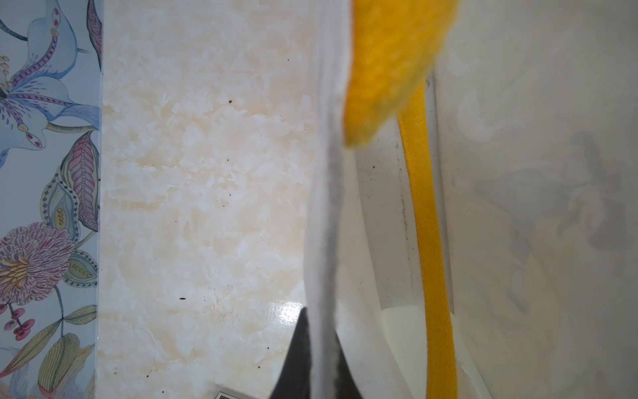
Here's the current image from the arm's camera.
<question>the depth at pixel (131, 287)?</question>
<answer>Approximately 28.6 cm.</answer>
<question>How far is pixel (123, 119) from pixel (265, 240)?</question>
<answer>~22.0 cm</answer>
<question>Distance of pixel (95, 81) from the lens?</question>
<answer>Pixel (95, 81) sits about 31.5 cm away.</answer>
<question>What distance is pixel (123, 119) from the camera at?</question>
<answer>The camera is 27.1 cm from pixel (123, 119).</answer>
<question>Depth to pixel (259, 263), please.</question>
<answer>Looks like 26.9 cm.</answer>
<question>Does the gap between the lens and pixel (213, 379) exceed 20 cm? Yes or no?</question>
<answer>Yes</answer>
<question>How far off is pixel (265, 240) from whoever took this picture?</question>
<answer>Pixel (265, 240) sits about 26.7 cm away.</answer>
